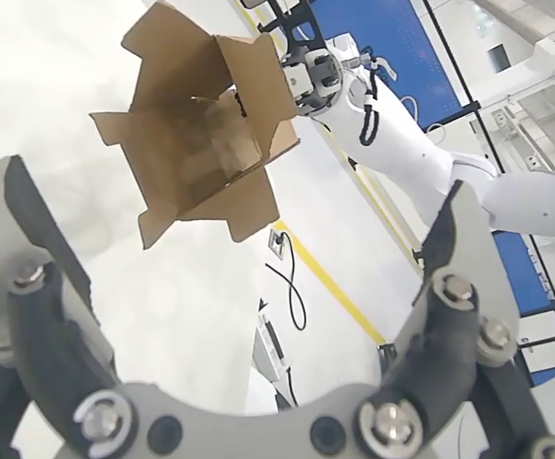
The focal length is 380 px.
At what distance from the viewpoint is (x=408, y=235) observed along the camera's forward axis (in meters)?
4.23

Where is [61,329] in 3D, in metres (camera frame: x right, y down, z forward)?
(-0.039, 0.018, 0.069)

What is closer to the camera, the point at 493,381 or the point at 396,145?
the point at 493,381

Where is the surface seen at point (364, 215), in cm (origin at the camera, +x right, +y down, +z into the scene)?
(74.6, -12.4, 336.5)

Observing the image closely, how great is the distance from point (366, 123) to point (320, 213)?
2.18 metres

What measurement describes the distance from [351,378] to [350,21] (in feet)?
8.07

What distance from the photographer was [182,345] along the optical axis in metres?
0.43

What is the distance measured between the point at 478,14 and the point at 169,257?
6.65 meters

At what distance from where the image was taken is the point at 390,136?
42.8 centimetres

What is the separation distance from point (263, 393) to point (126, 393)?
933 mm

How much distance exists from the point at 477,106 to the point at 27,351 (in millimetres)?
3668

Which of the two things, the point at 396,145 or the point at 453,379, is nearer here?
the point at 453,379

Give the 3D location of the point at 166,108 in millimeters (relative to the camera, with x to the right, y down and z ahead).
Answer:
(-80, -86, 262)

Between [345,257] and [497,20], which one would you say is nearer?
[345,257]

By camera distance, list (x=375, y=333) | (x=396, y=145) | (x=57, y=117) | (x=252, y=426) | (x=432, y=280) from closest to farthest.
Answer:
(x=252, y=426)
(x=432, y=280)
(x=57, y=117)
(x=396, y=145)
(x=375, y=333)

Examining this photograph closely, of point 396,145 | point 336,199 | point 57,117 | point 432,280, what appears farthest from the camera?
point 336,199

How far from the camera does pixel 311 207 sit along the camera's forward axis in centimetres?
249.7

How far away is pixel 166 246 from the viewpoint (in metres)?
0.45

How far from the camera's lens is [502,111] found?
545.4 centimetres

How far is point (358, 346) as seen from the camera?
235.3 cm

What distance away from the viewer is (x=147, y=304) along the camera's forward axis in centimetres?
40.0

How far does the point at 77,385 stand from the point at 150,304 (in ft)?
1.17

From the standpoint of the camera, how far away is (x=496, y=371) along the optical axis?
78 mm
